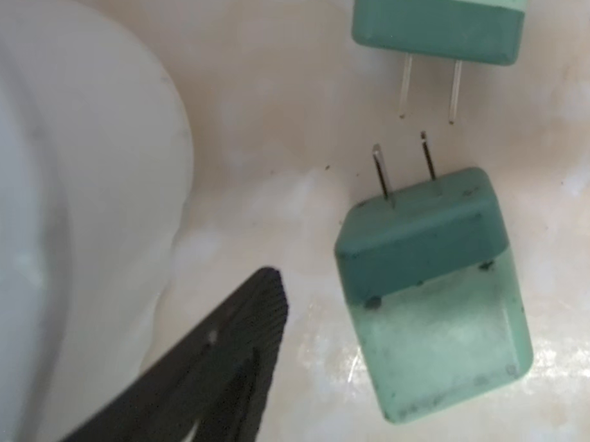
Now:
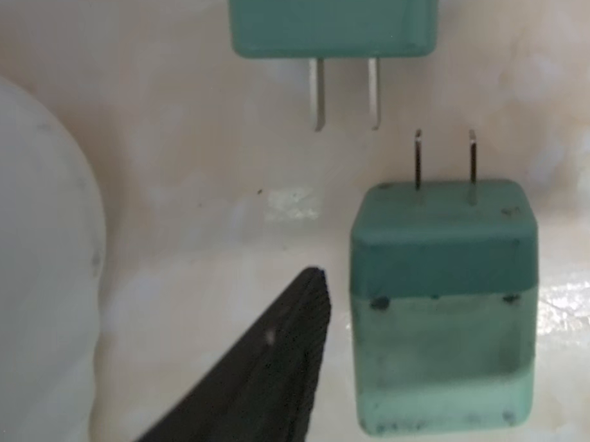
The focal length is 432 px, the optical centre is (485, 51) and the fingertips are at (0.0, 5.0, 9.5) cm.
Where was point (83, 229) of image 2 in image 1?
[180, 175]
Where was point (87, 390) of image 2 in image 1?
[149, 333]
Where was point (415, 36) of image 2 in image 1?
[506, 48]
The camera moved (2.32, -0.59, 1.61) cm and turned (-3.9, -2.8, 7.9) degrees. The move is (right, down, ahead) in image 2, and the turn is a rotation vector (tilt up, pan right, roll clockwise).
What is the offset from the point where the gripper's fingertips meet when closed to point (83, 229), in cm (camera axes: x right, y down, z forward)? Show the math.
Same point in image 1: (180, 175)
Lens distortion: small
Without the rotation = (180, 175) rotated by (3.9, 2.8, -7.9) degrees = (233, 178)
Disparity in x = 233 − 83 = 150 px
Pixels from centre = 233 − 485 = -252 px
Depth = (focal length × move right − pixels from centre × move ahead) / disparity = (432 × 2.32 − (-252) × 1.61) / 150 = (1002.24 − (-405.72)) / 150 = 1407.96 / 150 = 9.4 cm
Right of the camera ≈ -8.8 cm
Down from the camera ≈ 3.6 cm
From the fingertips = (right, down, depth) − fingertips = (-8.8, 3.6, 9.4) − (0.0, 5.0, 9.5) = (-8.8, -1.4, -0.1) cm
If I closed now, would that point be between the fingertips? no
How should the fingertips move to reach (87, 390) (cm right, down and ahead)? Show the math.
Same point in image 1: (149, 333)
Lens distortion: small
Without the rotation = (149, 333) rotated by (3.9, 2.8, -7.9) degrees = (231, 323)
Disparity in x = 231 − 87 = 144 px
Pixels from centre = 231 − 485 = -254 px
Depth = (focal length × move right − pixels from centre × move ahead) / disparity = (432 × 2.32 − (-254) × 1.61) / 144 = (1002.24 − (-408.94)) / 144 = 1411.18 / 144 = 9.8 cm
Right of the camera ≈ -9.0 cm
Down from the camera ≈ 7.2 cm
From the fingertips = (right, down, depth) − fingertips = (-9.0, 7.2, 9.8) − (0.0, 5.0, 9.5) = (-9.0, 2.2, 0.3) cm
If I closed now, would that point be between the fingertips? no
